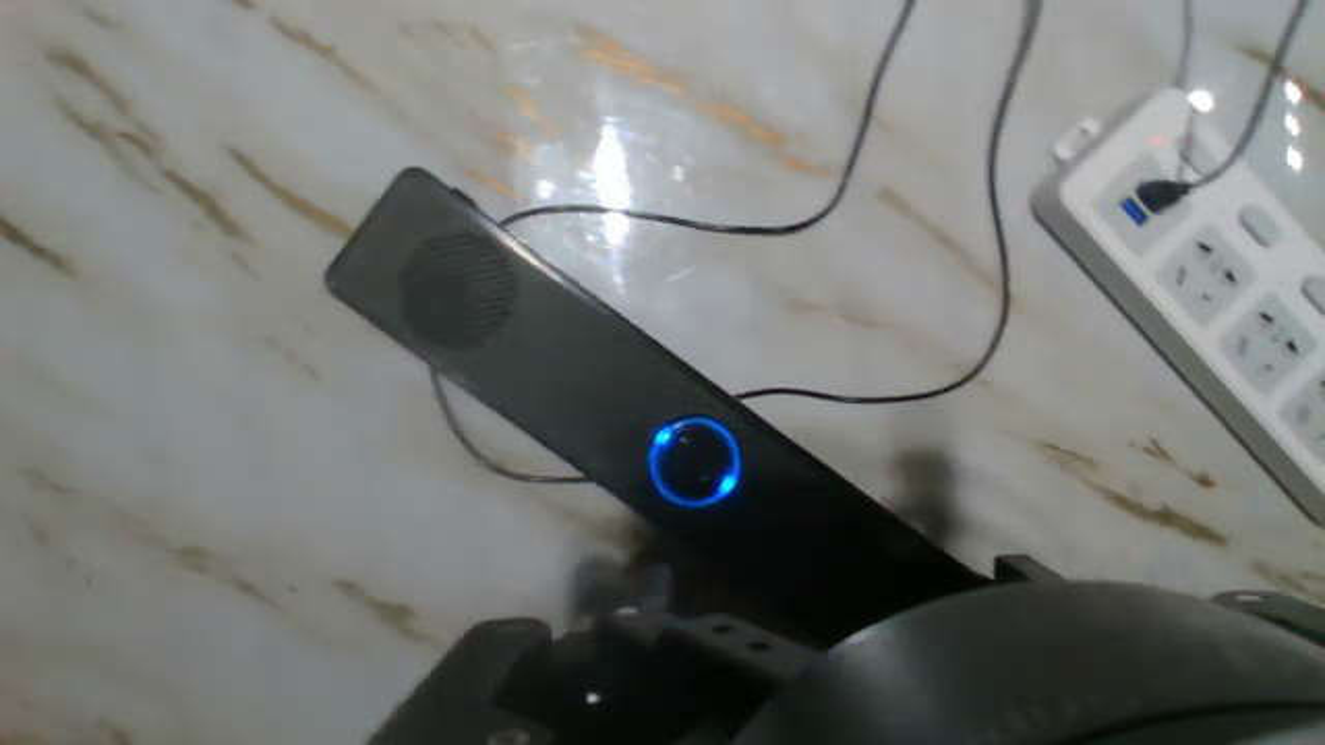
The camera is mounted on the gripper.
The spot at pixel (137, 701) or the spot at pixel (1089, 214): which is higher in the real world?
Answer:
spot at pixel (1089, 214)
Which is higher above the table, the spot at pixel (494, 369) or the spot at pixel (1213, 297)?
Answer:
spot at pixel (494, 369)
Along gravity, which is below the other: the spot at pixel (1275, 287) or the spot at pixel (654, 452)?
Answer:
spot at pixel (1275, 287)
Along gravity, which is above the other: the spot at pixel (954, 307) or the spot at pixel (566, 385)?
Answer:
spot at pixel (566, 385)
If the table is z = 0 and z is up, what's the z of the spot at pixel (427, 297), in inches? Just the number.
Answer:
2.4
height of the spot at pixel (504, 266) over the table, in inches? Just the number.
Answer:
2.3
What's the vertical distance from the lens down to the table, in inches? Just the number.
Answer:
16.7
